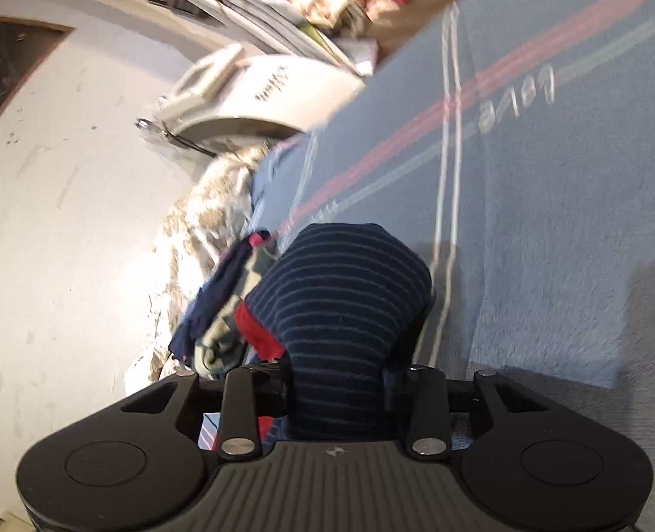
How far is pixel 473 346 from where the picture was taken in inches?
5.21

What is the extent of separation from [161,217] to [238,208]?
48.7 centimetres

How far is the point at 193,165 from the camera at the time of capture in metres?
1.182

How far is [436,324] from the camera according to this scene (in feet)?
0.515

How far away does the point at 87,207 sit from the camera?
97.7 centimetres

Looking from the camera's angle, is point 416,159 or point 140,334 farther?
point 140,334

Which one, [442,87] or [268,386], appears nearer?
[268,386]

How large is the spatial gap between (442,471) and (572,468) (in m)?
0.027

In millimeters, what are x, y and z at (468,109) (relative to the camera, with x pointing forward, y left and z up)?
(194, -97, 110)

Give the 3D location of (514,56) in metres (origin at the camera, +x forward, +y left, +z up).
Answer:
(0.162, -0.126, 0.146)

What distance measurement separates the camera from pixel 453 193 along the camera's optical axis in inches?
7.18

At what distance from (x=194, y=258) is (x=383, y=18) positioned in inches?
37.50

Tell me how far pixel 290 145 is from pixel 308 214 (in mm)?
408

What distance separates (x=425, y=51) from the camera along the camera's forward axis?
0.286 metres

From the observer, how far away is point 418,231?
0.201 meters

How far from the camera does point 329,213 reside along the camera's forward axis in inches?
14.03

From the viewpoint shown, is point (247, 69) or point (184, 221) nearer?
point (184, 221)

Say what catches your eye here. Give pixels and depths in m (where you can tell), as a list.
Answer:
- garment (339, 302)
- bedspread (553, 205): 0.117 m
